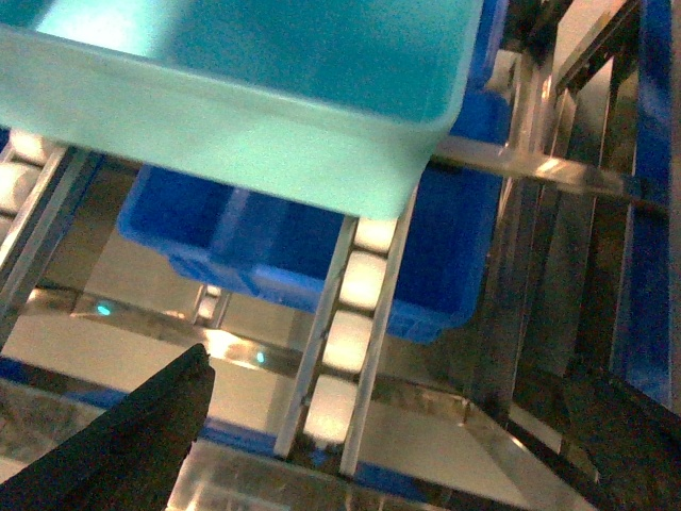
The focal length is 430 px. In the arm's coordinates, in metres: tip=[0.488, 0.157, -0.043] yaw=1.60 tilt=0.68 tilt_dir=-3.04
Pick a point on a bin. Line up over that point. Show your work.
Bin: at (256, 96)
Where the gripper would land: (384, 342)
Error right in the picture ≈ -0.042 m
Error up in the picture ≈ 0.081 m
Picture right, in the arm's axes = (cos(yaw), sin(yaw)) = (cos(1.60), sin(1.60)) = (-0.029, 1.000)
Picture up, in the arm's axes = (-sin(yaw), cos(yaw)) = (-1.000, -0.029)
Move = error right × picture right + error up × picture up = -0.042 × (-0.029, 1.000) + 0.081 × (-1.000, -0.029) = (-0.080, -0.044) m
New position = tip + move = (0.488, 0.157) + (-0.080, -0.044) = (0.408, 0.113) m
Distance to move = √((-0.080)² + (-0.044)²) = 0.091 m
Lined up before the move (within 0.02 m)? 0.091 ≥ 0.02, so no
